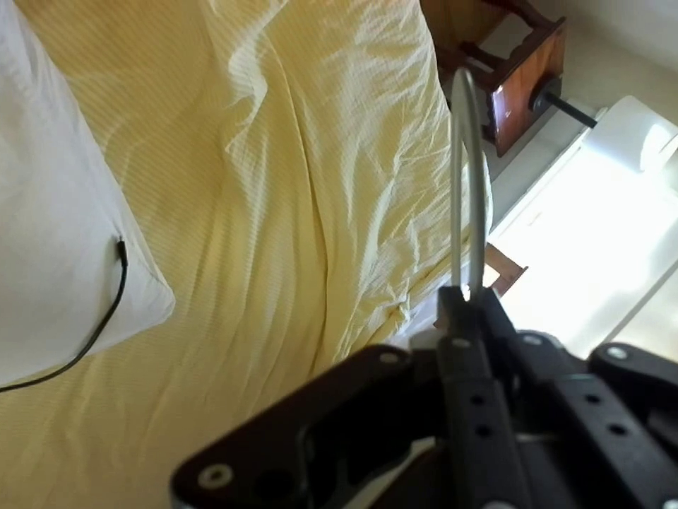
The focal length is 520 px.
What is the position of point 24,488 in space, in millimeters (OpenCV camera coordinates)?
(-546, 409, 946)

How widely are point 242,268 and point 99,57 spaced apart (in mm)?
457

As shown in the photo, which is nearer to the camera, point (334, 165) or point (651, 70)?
point (334, 165)

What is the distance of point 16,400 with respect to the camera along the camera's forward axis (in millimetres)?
811

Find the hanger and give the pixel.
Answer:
[477,190]

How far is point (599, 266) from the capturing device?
79.60 inches

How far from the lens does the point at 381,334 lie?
1549 mm

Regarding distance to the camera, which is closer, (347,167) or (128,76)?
(128,76)

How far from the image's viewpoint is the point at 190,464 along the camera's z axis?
90 mm

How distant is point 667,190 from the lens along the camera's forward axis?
6.565ft

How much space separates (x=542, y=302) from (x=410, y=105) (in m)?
1.40

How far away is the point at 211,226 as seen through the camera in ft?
2.74

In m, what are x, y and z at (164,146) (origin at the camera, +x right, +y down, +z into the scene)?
(-0.222, -0.138, 0.683)

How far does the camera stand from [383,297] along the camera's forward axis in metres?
1.42

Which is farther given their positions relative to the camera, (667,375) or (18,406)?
(18,406)

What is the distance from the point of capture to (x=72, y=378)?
2.834ft

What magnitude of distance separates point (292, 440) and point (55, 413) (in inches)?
36.99

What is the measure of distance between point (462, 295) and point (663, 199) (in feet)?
7.37
